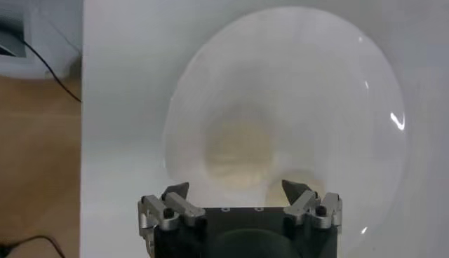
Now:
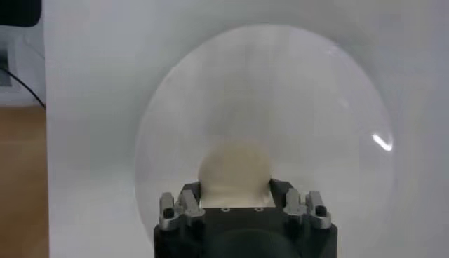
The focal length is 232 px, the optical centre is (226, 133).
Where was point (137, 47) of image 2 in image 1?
[171, 19]
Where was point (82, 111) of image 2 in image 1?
[116, 77]
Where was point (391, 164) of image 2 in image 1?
[402, 150]
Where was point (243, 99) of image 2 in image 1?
[269, 77]
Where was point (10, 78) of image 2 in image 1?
[25, 49]
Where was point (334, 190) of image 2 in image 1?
[346, 171]
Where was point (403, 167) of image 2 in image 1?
[413, 154]
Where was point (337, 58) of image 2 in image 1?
[361, 43]
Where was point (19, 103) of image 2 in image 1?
[32, 75]
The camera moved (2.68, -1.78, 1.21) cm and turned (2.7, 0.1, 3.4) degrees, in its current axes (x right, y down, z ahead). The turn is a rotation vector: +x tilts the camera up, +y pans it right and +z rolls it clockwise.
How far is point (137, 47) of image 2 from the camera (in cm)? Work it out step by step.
Match in image 1: (171, 19)
Lens distortion: small
Without the rotation = (171, 19) rotated by (-2.7, -0.1, -3.4) degrees = (166, 36)
Parallax in x = 166 − 137 = 29 px
Pixels from centre = 166 − 226 = -60 px
Depth = (focal length × move right − pixels from centre × move ahead) ÷ parallax = (232 × 2.68 − (-60) × 1.21) ÷ 29 = (621.76 − (-72.6)) ÷ 29 = 694.36 ÷ 29 = 23.9 cm
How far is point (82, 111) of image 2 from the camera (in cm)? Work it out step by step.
Match in image 1: (116, 77)
Lens distortion: small
Without the rotation = (116, 77) rotated by (-2.7, -0.1, -3.4) degrees = (114, 95)
Parallax in x = 114 − 82 = 32 px
Pixels from centre = 114 − 226 = -112 px
Depth = (focal length × move right − pixels from centre × move ahead) ÷ parallax = (232 × 2.68 − (-112) × 1.21) ÷ 32 = (621.76 − (-135.52)) ÷ 32 = 757.28 ÷ 32 = 23.7 cm
